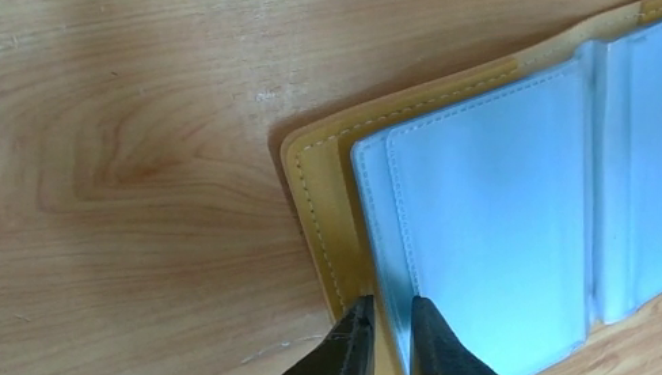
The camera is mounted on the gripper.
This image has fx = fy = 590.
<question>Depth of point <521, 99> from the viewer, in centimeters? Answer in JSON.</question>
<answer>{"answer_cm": 13.9}</answer>
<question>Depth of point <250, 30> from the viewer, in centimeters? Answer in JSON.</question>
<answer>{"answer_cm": 11.8}</answer>
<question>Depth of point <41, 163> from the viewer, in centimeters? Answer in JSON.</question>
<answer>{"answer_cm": 11.3}</answer>
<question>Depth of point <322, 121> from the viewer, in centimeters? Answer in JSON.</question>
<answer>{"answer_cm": 12.9}</answer>
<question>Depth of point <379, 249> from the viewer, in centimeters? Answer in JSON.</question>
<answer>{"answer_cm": 13.9}</answer>
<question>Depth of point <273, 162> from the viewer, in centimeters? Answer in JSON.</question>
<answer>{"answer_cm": 13.0}</answer>
